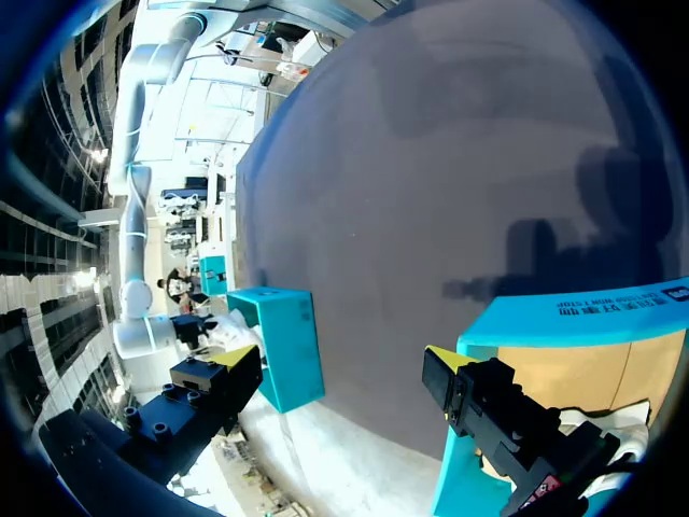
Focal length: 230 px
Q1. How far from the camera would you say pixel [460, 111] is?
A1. approx. 0.239 m

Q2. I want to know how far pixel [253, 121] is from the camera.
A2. approx. 2.564 m

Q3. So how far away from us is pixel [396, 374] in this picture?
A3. approx. 0.369 m

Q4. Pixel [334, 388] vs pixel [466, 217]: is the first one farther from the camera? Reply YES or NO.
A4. YES

